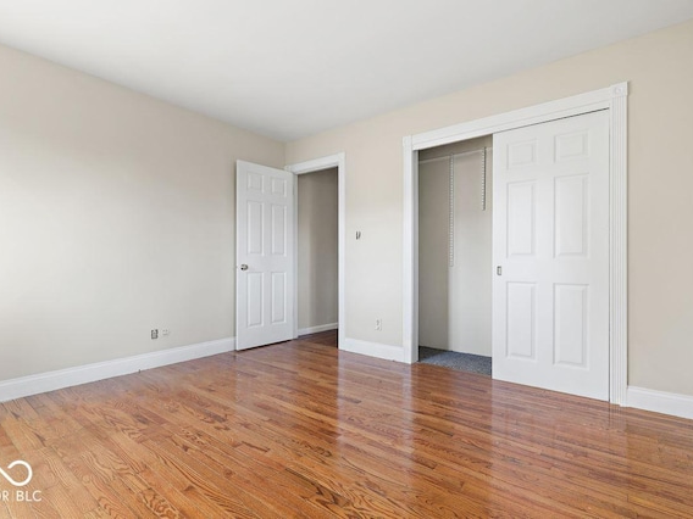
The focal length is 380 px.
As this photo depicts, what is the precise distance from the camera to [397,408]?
2.84 metres

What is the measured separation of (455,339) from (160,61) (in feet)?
13.7

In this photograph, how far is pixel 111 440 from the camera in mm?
2289

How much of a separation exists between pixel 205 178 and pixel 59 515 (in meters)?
3.49

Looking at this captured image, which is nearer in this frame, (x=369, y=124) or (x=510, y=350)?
(x=510, y=350)

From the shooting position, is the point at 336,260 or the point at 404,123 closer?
the point at 404,123

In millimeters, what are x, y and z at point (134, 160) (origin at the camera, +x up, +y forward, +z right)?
(996, 3750, -2120)

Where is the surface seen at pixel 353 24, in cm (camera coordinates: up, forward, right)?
(168, 273, 5)

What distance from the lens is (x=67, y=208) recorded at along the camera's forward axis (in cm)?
327

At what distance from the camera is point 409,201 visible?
4151 mm

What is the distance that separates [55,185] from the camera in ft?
10.5

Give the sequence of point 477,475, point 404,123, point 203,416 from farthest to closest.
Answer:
point 404,123, point 203,416, point 477,475

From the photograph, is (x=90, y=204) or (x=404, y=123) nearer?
(x=90, y=204)

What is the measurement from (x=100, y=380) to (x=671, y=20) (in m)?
5.32

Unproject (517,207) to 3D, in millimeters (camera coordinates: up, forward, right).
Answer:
(465, 3461, 1535)

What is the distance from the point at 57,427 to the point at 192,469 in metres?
1.19

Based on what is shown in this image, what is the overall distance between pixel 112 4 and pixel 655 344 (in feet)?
14.6

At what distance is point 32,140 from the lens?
307cm

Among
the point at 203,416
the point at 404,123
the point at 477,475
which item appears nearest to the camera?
the point at 477,475

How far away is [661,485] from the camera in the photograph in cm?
190

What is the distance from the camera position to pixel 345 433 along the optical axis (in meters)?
2.42

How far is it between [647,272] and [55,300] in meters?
4.72

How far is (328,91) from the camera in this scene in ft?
12.5
